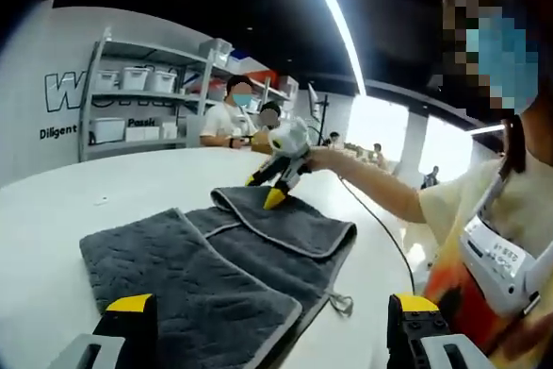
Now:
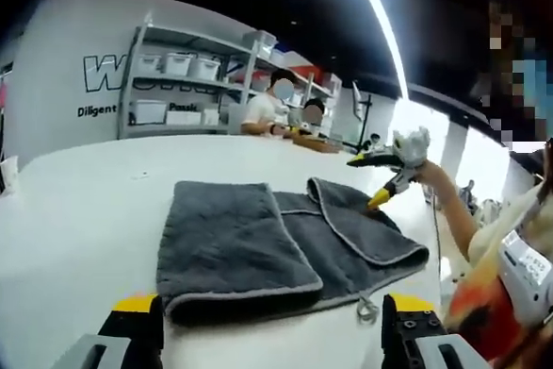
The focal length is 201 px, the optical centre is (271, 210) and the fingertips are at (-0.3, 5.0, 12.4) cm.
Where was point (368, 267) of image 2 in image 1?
[317, 263]
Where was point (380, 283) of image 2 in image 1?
[333, 273]
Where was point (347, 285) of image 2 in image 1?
[314, 292]
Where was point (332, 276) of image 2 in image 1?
[297, 289]
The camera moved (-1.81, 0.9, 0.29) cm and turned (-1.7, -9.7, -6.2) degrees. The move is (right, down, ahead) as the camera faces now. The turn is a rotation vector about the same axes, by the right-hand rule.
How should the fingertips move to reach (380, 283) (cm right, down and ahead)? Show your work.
In image 1: (333, 273)
Lens distortion: too large to triangulate
Estimated depth ≈ 21.6 cm
Right of the camera ≈ 13.8 cm
Down from the camera ≈ 9.3 cm
Offset = (right, down, depth) - fingertips = (13.8, 9.3, 21.6) - (-0.3, 5.0, 12.4) = (14.1, 4.3, 9.2) cm
Would closing now pinch that exact spot? no
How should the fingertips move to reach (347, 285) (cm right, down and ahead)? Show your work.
In image 1: (314, 292)
Lens distortion: too large to triangulate
Estimated depth ≈ 20.1 cm
Right of the camera ≈ 8.4 cm
Down from the camera ≈ 8.3 cm
Offset = (right, down, depth) - fingertips = (8.4, 8.3, 20.1) - (-0.3, 5.0, 12.4) = (8.7, 3.3, 7.7) cm
Would closing now pinch that exact spot? no
